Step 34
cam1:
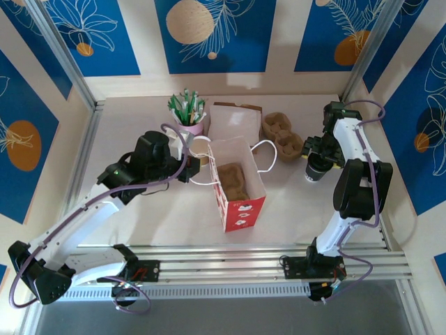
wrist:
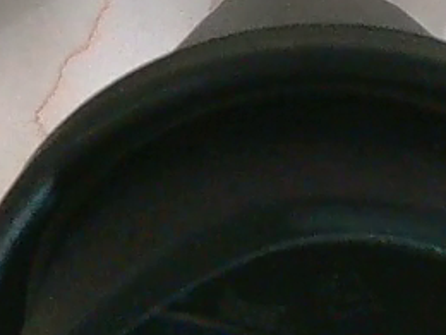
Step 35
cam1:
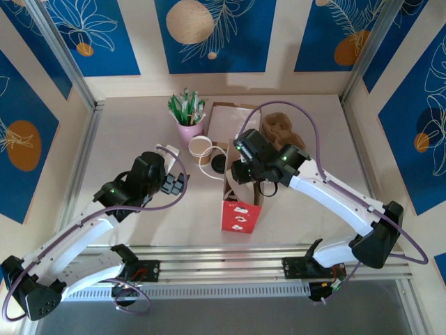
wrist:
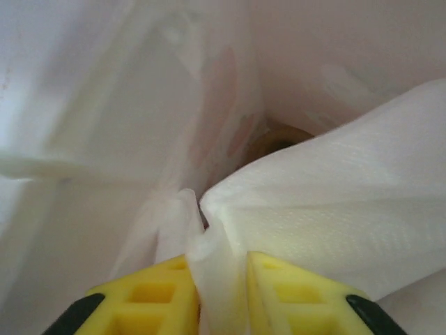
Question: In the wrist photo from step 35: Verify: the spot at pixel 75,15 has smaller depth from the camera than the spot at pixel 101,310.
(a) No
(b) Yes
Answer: a

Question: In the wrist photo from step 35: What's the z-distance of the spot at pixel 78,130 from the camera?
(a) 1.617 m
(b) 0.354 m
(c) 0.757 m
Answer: b

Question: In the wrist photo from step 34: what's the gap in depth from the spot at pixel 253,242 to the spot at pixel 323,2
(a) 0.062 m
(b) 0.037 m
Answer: a

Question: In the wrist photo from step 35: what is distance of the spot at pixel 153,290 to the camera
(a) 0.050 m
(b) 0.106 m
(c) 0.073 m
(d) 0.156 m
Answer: c

